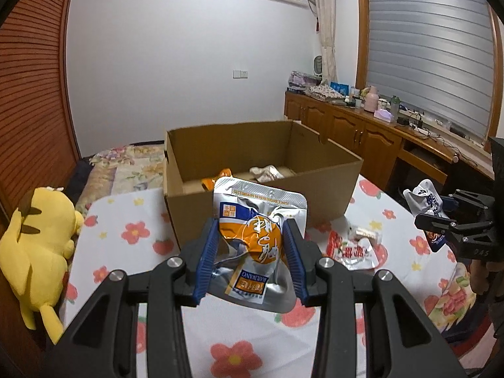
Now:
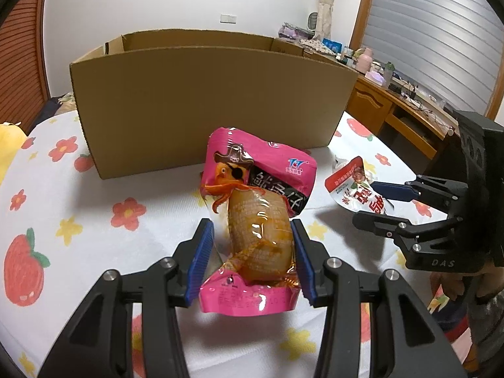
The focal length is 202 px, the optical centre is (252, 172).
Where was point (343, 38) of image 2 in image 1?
[349, 78]
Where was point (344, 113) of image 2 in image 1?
[357, 179]
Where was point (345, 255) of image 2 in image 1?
hidden
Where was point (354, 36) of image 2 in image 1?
[359, 74]
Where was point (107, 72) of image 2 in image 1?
[196, 203]
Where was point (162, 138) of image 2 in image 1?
hidden
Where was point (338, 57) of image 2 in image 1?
[347, 99]
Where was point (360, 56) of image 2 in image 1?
[367, 95]
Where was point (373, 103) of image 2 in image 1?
[384, 141]
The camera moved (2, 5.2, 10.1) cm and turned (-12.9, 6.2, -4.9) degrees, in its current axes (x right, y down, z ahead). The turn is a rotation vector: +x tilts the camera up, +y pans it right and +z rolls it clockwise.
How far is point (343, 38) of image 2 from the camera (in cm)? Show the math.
Match in image 1: (349, 78)
Lens distortion: too large to triangulate
Estimated depth ≈ 154.1 cm
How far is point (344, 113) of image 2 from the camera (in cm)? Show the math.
Match in image 1: (357, 179)
Lens distortion: too large to triangulate
Estimated depth ≈ 42.1 cm
